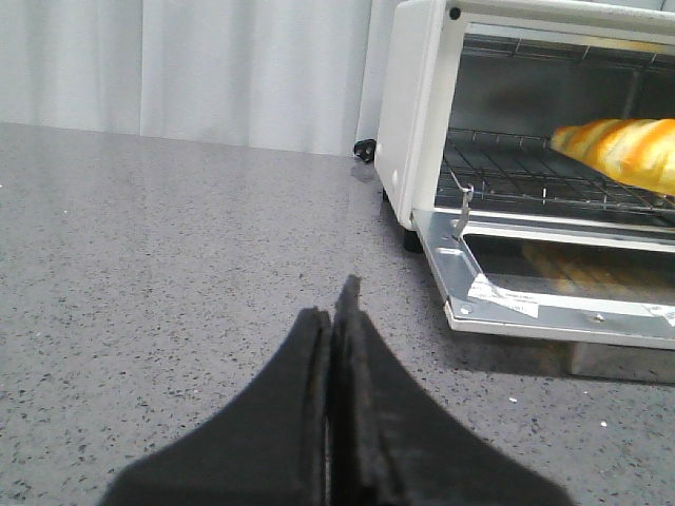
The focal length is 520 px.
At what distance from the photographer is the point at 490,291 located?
0.972 ft

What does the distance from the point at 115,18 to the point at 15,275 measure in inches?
18.96

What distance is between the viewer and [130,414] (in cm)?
23.0

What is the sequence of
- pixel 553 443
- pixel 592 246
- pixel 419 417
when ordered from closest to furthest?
pixel 419 417, pixel 553 443, pixel 592 246

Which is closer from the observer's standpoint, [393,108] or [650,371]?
[650,371]

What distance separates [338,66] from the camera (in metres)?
0.732

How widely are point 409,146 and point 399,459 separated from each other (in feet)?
1.158

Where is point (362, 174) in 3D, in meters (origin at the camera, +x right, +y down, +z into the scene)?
(0.032, -0.074, 0.688)

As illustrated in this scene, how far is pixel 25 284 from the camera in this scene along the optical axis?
328mm

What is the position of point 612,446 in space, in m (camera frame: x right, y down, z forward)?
(0.127, 0.101, 0.242)

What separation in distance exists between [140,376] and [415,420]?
0.215m

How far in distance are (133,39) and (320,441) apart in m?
0.743

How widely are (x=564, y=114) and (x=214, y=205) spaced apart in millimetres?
417

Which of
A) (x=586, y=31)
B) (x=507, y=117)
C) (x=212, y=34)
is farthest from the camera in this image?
(x=212, y=34)

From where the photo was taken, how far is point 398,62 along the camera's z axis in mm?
505

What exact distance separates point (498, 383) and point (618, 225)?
0.226m

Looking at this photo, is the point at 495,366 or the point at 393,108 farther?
the point at 393,108

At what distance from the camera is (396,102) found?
483 millimetres

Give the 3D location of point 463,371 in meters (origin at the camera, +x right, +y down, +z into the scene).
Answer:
(0.069, 0.078, 0.285)

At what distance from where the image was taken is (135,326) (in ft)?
0.968

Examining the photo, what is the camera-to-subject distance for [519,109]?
619 mm

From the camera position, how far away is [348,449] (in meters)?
0.080

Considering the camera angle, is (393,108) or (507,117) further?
(507,117)
